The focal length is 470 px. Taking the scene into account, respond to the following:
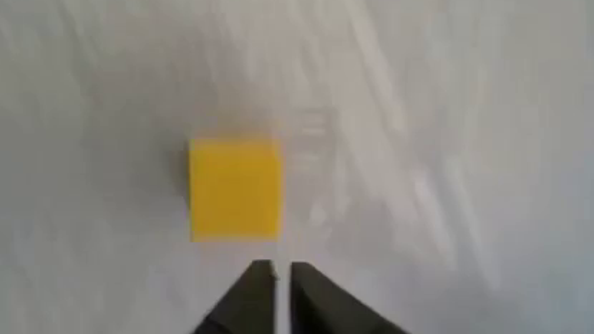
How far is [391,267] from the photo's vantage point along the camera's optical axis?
20.5 centimetres

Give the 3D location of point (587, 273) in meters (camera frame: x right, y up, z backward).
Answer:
(0.129, -0.048, -0.221)

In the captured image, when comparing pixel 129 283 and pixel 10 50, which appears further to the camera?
pixel 129 283

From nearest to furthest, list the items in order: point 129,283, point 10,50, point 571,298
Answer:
point 10,50 → point 129,283 → point 571,298

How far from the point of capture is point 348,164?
194mm

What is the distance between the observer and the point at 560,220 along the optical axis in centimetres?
21.4

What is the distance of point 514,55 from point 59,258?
202 mm

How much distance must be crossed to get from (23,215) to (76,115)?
0.047 m

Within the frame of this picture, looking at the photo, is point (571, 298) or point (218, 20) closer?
point (218, 20)

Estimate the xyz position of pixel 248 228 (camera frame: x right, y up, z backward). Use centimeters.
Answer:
(-1.7, -2.1, -15.8)

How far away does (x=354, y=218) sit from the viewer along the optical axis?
198 millimetres

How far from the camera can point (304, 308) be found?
88 mm

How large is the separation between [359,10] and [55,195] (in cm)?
14.0

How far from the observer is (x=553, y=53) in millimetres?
200

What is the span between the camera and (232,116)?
18.3 cm

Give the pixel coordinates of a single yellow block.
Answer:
(235, 189)

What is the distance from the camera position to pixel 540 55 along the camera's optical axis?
0.199 meters
